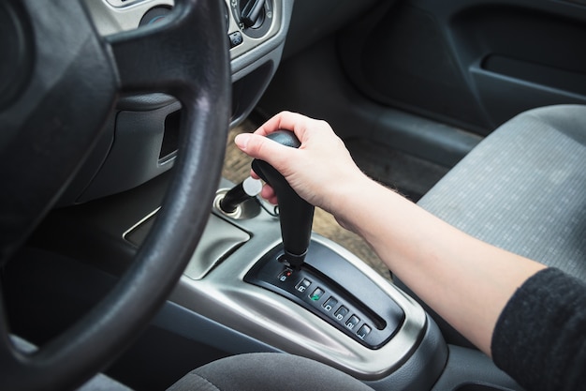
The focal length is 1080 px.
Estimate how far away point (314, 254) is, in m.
1.37
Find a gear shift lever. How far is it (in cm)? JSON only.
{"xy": [288, 205], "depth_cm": 123.4}
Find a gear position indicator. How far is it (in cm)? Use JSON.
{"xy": [327, 300], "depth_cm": 132.5}
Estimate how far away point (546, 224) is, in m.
1.39
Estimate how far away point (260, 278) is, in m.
1.34
